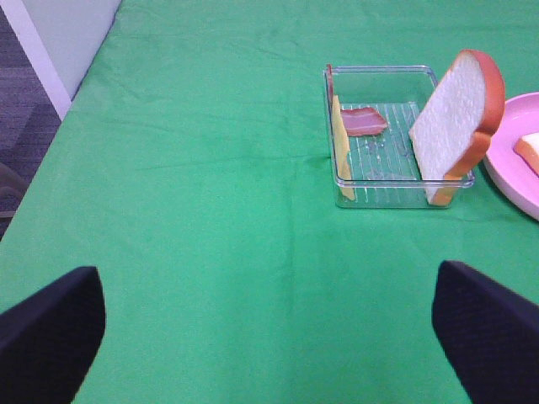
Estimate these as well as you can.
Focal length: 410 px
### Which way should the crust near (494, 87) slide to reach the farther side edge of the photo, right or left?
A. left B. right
A. left

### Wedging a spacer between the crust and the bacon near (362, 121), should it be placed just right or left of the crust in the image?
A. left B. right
A. left

